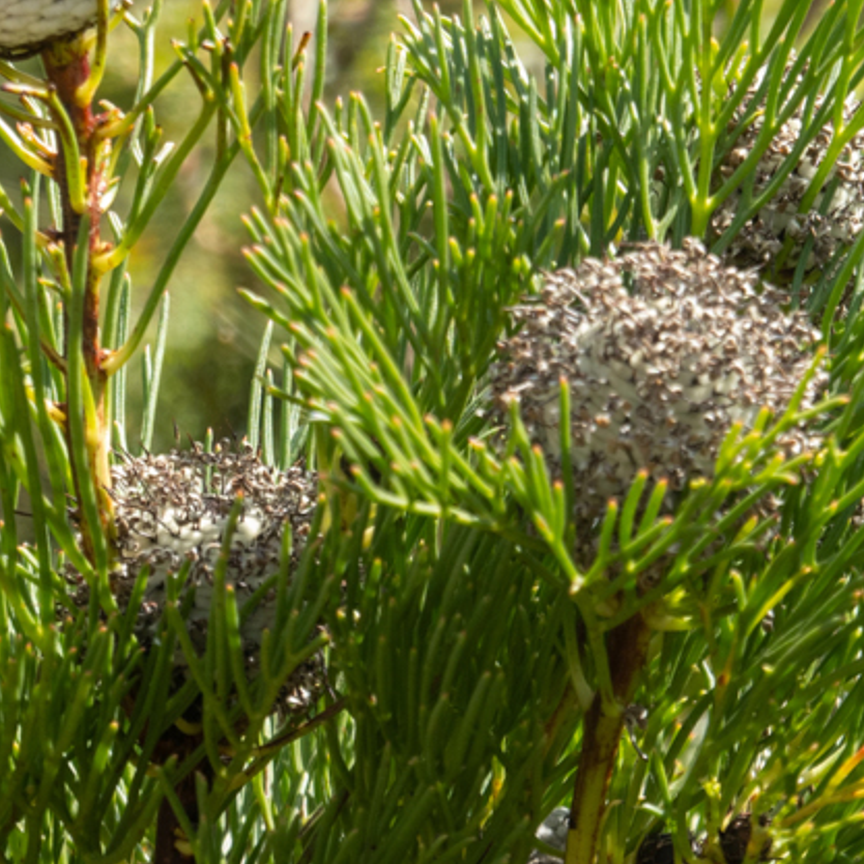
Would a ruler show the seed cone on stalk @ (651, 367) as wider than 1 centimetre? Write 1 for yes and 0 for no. 1
